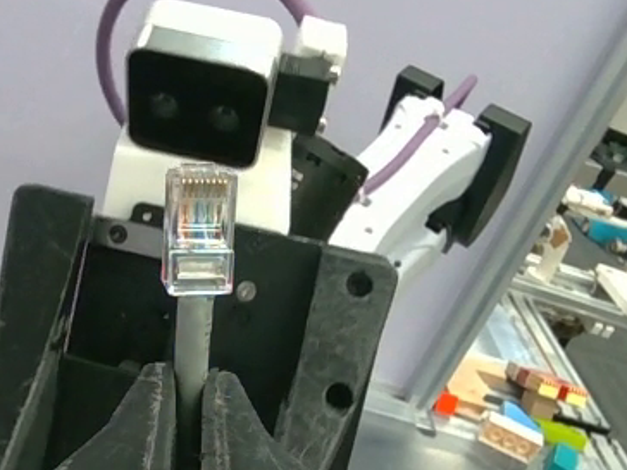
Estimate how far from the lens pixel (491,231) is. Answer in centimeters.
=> about 83.4 centimeters
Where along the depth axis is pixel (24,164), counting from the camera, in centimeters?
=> about 73.9 centimeters
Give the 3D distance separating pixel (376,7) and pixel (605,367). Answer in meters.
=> about 2.999 meters
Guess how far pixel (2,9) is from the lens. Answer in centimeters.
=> about 67.5 centimeters
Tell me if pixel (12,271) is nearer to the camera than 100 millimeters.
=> no
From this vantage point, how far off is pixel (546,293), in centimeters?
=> about 135.6 centimeters
